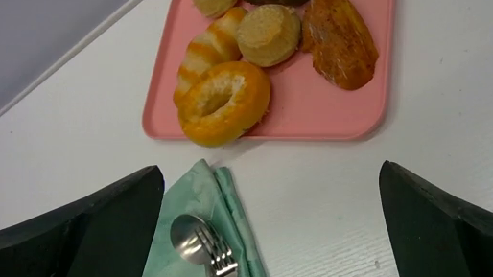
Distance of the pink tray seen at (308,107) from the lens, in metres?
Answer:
0.359 metres
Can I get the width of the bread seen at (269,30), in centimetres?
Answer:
6.4 centimetres
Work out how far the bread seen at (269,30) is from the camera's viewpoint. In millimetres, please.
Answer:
364 millimetres
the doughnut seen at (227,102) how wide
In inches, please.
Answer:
3.8 inches
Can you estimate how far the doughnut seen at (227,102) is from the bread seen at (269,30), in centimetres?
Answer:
8.2 centimetres
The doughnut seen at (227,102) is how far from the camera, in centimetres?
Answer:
37.8 centimetres
